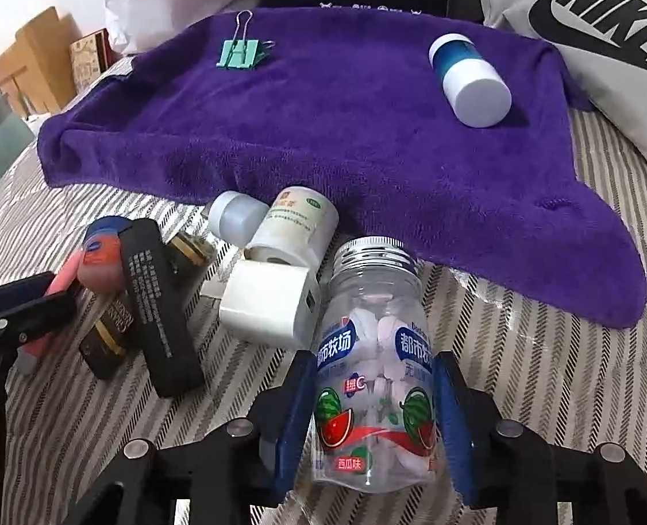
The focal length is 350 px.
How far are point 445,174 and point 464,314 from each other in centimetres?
7.4

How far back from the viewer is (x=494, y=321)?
12.5cm

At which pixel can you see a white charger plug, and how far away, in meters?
(270, 308), 0.114 meters

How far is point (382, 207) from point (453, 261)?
0.119 feet

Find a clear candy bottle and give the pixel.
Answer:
[374, 375]

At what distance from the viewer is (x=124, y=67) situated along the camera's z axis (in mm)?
357

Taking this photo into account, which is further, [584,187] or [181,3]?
[181,3]

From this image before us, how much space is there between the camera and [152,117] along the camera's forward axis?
242 millimetres

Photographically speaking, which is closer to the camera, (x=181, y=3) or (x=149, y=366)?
(x=149, y=366)

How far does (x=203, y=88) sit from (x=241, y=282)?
213 mm

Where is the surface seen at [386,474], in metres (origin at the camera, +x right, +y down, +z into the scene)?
(0.015, 0.055, 0.078)

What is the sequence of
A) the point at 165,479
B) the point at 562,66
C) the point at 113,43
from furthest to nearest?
the point at 113,43, the point at 562,66, the point at 165,479

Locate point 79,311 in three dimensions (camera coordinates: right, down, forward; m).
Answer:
(-0.133, 0.025, 0.157)

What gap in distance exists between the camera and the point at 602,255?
0.101 meters

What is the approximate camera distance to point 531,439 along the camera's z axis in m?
0.064

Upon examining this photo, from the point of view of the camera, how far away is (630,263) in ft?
0.337

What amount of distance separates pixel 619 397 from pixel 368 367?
0.107 m

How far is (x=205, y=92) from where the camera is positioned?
9.75 inches

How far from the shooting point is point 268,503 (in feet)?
0.210
